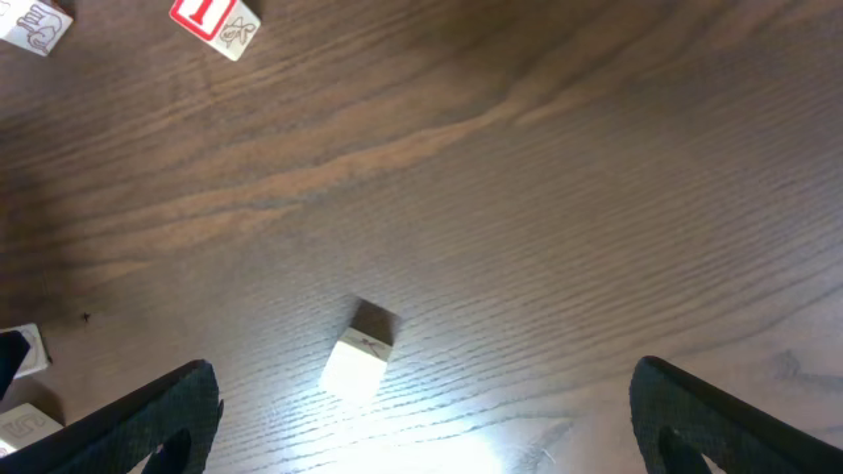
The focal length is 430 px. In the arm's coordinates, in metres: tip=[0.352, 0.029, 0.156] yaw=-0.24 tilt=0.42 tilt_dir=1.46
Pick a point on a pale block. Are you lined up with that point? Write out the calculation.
Pale block: pixel (36, 362)
Spot straight below the gripper: (435, 290)
Gap right in the image ≈ -0.261 m
Gap up in the image ≈ -0.051 m
Image right, in the arm's axes = (cos(yaw), sin(yaw)) = (cos(-0.24), sin(-0.24)) = (0.971, -0.238)
Image up, in the arm's axes = (-sin(yaw), cos(yaw)) = (0.238, 0.971)
Move = gap right * image right + gap up * image up = -0.261 * (0.971, -0.238) + (-0.051) * (0.238, 0.971) = (-0.266, 0.013) m
New position = tip + move = (0.352, 0.029) + (-0.266, 0.013) = (0.086, 0.042) m
Distance to move = sqrt((-0.266)^2 + 0.013^2) = 0.266 m
Lined up (within 0.02 m)? 0.266 >= 0.02, so no
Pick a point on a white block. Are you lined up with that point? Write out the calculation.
White block: pixel (28, 425)
Spot straight below the gripper: (435, 290)
Gap right in the image ≈ -0.256 m
Gap up in the image ≈ -0.087 m
Image right, in the arm's axes = (cos(yaw), sin(yaw)) = (cos(-0.24), sin(-0.24)) = (0.971, -0.238)
Image up, in the arm's axes = (-sin(yaw), cos(yaw)) = (0.238, 0.971)
Move = gap right * image right + gap up * image up = -0.256 * (0.971, -0.238) + (-0.087) * (0.238, 0.971) = (-0.269, -0.024) m
New position = tip + move = (0.352, 0.029) + (-0.269, -0.024) = (0.083, 0.005) m
Distance to move = sqrt((-0.269)^2 + (-0.024)^2) = 0.270 m
Lined up (within 0.02 m)? 0.270 >= 0.02, so no
